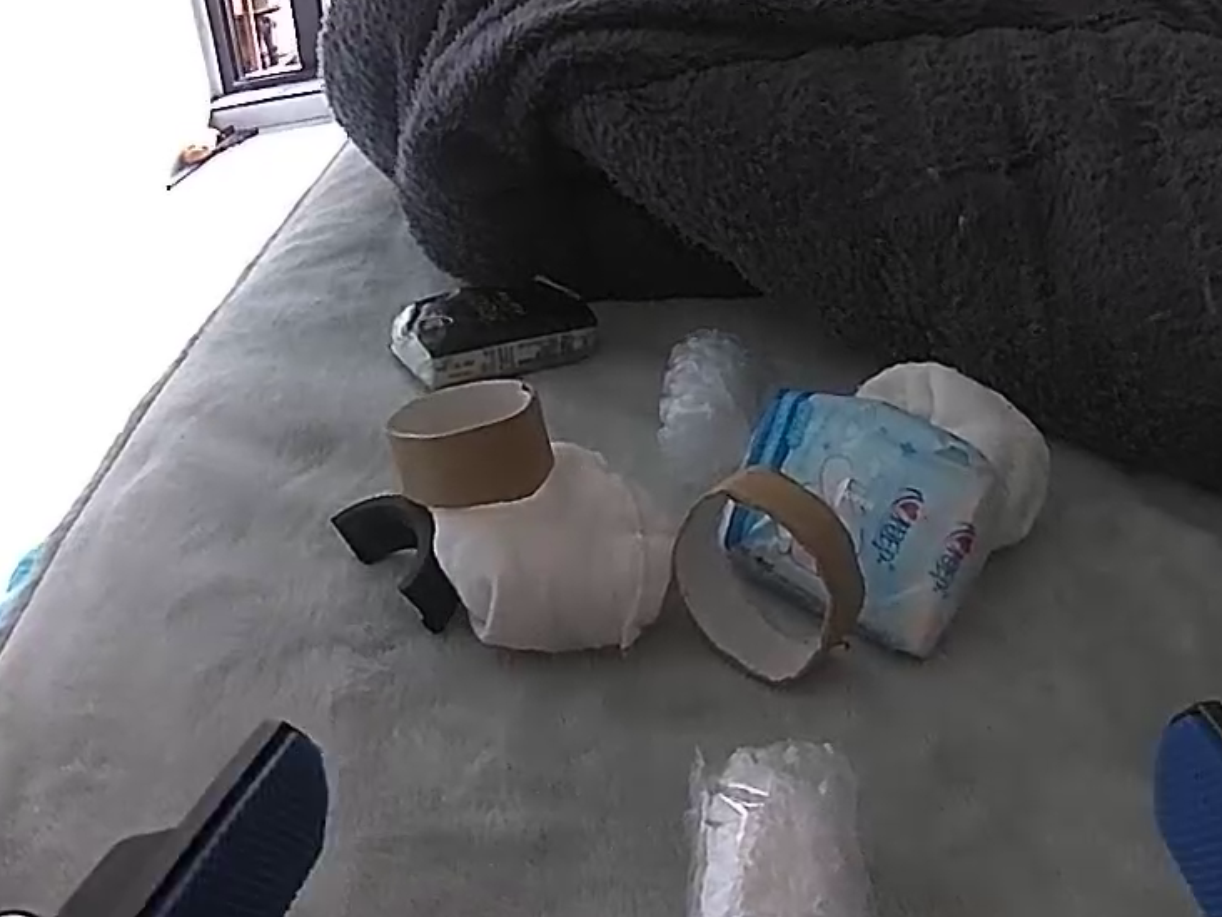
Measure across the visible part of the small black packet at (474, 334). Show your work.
Actual size ≈ 8.4 cm
Edges: (389, 347), (596, 318)
Size in pixels = √((596 − 389)² + (347 − 318)²) = 209 px
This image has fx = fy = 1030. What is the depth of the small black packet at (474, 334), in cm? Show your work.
Distance from the camera = focal length × actual size / size in pixels = 1030 × 8.4 / 209 = 41.4 cm
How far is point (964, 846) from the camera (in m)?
0.217
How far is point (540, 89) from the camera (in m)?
0.376
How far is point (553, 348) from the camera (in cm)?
40.1
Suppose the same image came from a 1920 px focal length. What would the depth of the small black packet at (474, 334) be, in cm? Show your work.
Distance from the camera = focal length × actual size / size in pixels = 1920 × 8.4 / 209 = 77.2 cm
